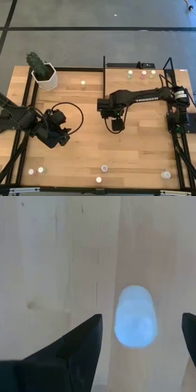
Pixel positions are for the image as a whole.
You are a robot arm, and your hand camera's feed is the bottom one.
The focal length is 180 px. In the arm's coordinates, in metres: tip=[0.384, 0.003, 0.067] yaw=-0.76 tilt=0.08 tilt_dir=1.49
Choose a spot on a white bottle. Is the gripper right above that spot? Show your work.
White bottle: at (135, 315)
Spot straight below the gripper: (141, 308)
Offset right in the image ≈ -0.004 m
Offset up in the image ≈ -0.003 m
Image right, in the arm's axes = (cos(yaw), sin(yaw)) = (cos(-0.76), sin(-0.76)) = (0.725, -0.689)
Image up, in the arm's axes = (-sin(yaw), cos(yaw)) = (0.689, 0.725)
Move = offset right × image right + offset up × image up = -0.004 × (0.725, -0.689) + (-0.003) × (0.689, 0.725) = (-0.005, 0.001) m
Target = tip + move = (0.384, 0.003) + (-0.005, 0.001) = (0.379, 0.004) m
Distance to move = √((-0.005)² + 0.001²) = 0.005 m
Lined up (within 0.02 m)? 0.005 < 0.02, so yes
